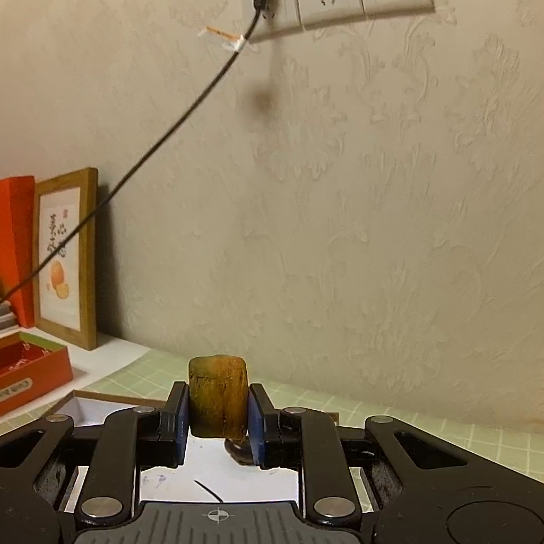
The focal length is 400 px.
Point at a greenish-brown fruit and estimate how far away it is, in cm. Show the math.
Pixel: (217, 398)
Edge pixels: (218, 355), (218, 438)
Span in pixels = 438 - 355 = 83 px
True span ~ 2.8 cm
Depth = focal length * true span / span in pixels = 400 * 2.8 / 83 = 13.5 cm
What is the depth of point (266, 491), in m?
0.33
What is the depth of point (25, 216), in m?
0.82
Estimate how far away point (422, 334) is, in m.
0.42
